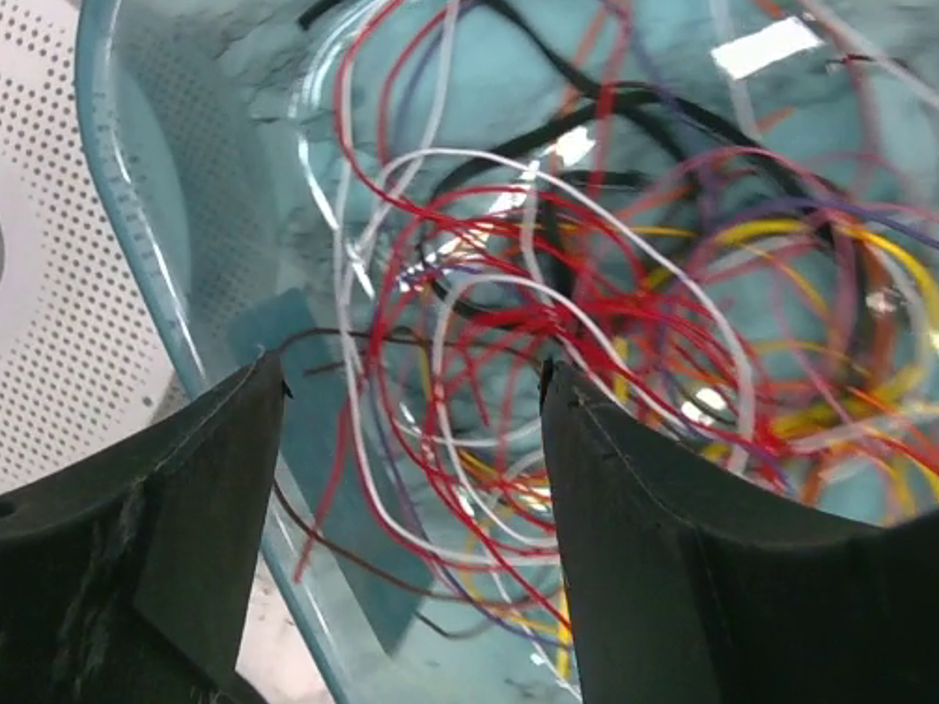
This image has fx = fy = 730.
How far should I advance the hand so its fingertips are level with the spool? Give it in mm. About 64 millimetres.
If I wanted my jaws lined up with the spool, how far would I slide sideways? Give it in mm. Left 150 millimetres.
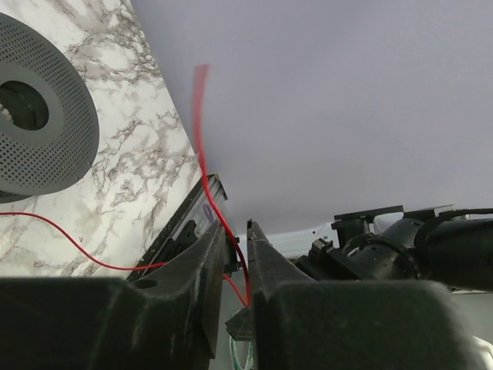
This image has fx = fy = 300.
How far should I advance the hand so its fingertips are level with the dark grey perforated plastic spool at pixel (43, 161)? Give it in mm. About 158 millimetres.
If I wanted my jaws lined up with the dark grey perforated plastic spool at pixel (43, 161), how far would I slide sideways? Give it in mm. Left 224 millimetres.
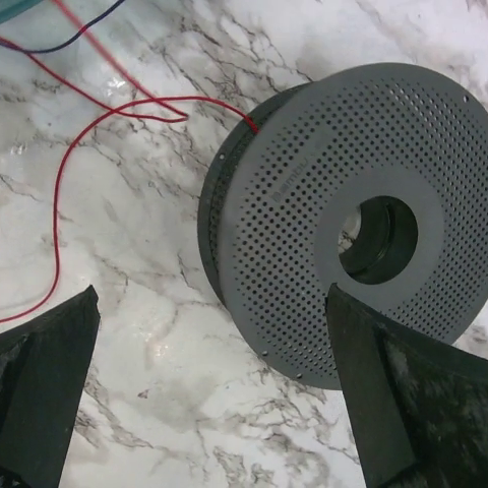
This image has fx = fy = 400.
How far should I advance the hand so its fingertips are level with the black round plastic spool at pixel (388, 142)? Give it in mm. About 107 millimetres.
If I wanted my jaws lined up with the black round plastic spool, how far would I slide sideways? Give it in mm. Right 98 millimetres.
